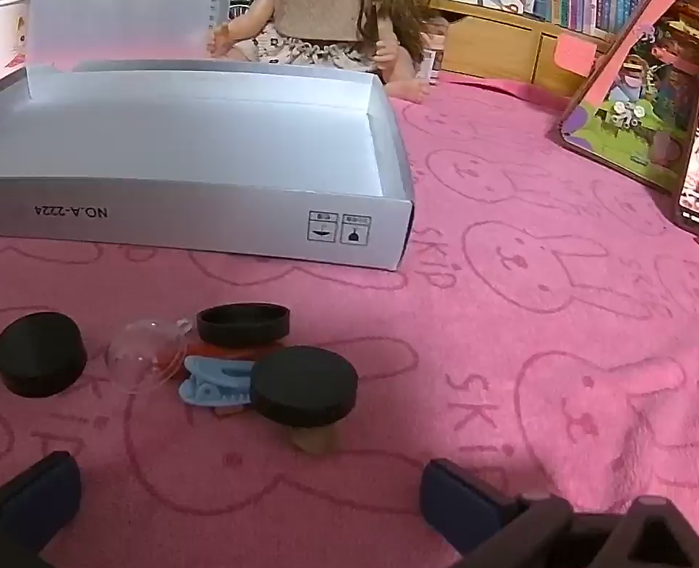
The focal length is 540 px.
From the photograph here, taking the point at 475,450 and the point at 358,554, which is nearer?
the point at 358,554

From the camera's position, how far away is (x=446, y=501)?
119 mm

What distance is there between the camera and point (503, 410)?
190 mm

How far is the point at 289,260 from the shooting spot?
0.795ft

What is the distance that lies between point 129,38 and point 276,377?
18.38 inches

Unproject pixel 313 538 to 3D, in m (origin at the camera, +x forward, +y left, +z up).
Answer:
(0.139, 0.008, -0.071)

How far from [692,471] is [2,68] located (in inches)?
26.22

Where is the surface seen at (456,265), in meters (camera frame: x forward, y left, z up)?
(0.262, -0.053, 0.010)

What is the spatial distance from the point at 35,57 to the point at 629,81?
0.576 metres

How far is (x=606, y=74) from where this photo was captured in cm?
39.7

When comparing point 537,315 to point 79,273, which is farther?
point 537,315

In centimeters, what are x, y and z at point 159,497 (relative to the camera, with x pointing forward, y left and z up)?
(14.0, 5.4, -6.2)

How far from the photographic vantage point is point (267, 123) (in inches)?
14.63

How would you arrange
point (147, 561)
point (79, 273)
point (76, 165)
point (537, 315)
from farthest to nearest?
point (76, 165), point (537, 315), point (79, 273), point (147, 561)

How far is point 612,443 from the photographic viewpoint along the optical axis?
0.601ft

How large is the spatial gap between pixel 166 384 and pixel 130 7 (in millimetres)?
462

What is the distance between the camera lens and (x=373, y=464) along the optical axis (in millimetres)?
164

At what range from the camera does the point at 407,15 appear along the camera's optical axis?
0.473 m

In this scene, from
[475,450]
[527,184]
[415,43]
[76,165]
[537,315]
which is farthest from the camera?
[415,43]

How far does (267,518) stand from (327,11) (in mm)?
467

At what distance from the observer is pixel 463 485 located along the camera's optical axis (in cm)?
11.3

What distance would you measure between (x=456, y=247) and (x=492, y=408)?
107 mm

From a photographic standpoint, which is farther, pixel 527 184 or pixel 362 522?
pixel 527 184
